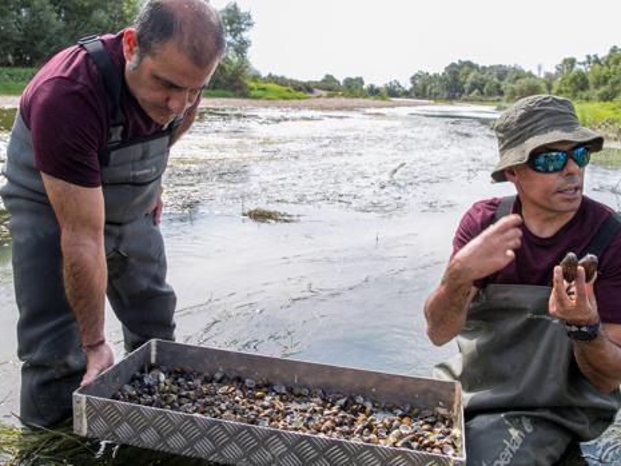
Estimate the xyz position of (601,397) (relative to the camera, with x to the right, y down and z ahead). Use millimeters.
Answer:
(1306, 737, 2920)

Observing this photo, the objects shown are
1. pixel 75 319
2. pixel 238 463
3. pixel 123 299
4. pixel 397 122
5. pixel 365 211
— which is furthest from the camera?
pixel 397 122

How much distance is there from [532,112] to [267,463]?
189cm

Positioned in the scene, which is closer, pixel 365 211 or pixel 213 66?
pixel 213 66

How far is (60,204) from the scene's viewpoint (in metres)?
2.79

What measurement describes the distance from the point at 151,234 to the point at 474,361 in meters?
1.97

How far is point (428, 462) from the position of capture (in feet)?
8.00

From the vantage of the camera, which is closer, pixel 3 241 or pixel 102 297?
pixel 102 297

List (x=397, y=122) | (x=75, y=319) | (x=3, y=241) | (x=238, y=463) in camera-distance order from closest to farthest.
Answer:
(x=238, y=463)
(x=75, y=319)
(x=3, y=241)
(x=397, y=122)

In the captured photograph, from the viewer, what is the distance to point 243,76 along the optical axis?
6085 cm

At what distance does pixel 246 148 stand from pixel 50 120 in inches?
569

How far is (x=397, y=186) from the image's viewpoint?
12.3 meters

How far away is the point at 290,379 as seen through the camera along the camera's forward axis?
3.41 metres

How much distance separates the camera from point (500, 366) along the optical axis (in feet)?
9.96

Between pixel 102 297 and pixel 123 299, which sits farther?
pixel 123 299

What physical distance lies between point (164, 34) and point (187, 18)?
0.12 metres

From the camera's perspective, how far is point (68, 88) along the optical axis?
2.80m

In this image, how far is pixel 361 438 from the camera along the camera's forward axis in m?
2.94

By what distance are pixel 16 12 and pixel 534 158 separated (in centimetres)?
5064

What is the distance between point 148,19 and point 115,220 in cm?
118

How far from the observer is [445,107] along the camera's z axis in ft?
248

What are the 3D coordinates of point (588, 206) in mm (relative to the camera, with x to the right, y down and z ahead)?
(1225, -118, 2868)

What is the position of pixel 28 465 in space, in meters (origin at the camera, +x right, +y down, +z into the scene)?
(-1.35, 1.11, 3.09)
